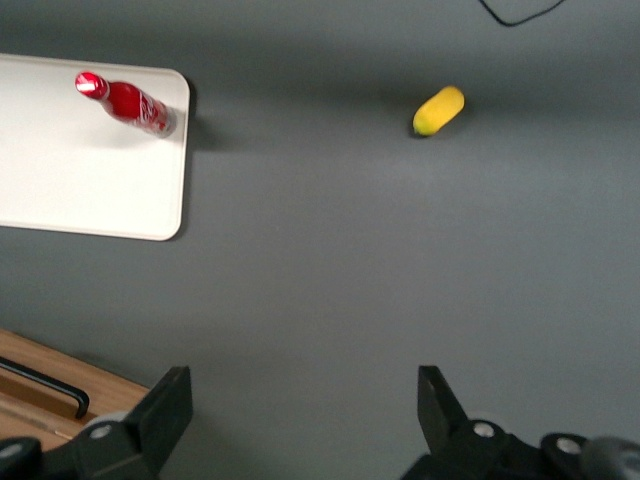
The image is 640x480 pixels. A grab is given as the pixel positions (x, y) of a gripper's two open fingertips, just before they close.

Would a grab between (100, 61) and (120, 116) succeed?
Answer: Yes

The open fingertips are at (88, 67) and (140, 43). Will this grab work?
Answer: No

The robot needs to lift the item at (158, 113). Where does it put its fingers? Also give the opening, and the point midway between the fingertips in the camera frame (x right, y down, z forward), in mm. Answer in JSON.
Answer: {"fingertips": [[107, 60], [109, 124]], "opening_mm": 75, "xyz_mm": [-260, -178, 459]}

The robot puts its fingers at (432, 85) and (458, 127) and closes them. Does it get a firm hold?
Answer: Yes

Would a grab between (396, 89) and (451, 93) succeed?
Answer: No

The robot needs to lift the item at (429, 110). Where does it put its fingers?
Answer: [[422, 97], [447, 130]]

